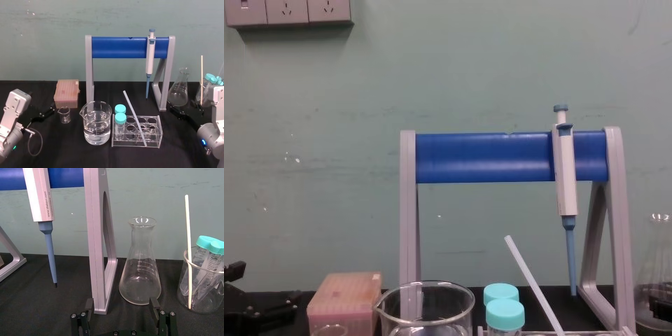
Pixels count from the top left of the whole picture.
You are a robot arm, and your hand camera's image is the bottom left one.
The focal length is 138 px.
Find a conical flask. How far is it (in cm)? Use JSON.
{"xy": [140, 269], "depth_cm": 22.4}
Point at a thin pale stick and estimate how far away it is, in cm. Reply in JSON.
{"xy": [189, 245], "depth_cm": 22.9}
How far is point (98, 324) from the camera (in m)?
0.23
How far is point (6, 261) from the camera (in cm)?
42.2
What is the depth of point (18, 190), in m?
0.62
